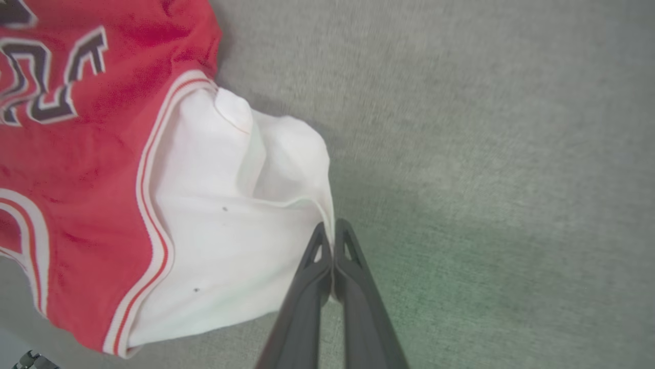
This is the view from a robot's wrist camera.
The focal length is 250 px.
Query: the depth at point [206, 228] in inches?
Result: 5.3 inches
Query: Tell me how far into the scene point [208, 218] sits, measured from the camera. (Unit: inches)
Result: 5.3 inches
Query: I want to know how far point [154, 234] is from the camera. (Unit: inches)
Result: 5.5 inches
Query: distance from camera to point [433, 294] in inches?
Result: 5.1 inches
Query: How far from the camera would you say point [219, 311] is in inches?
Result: 5.4 inches
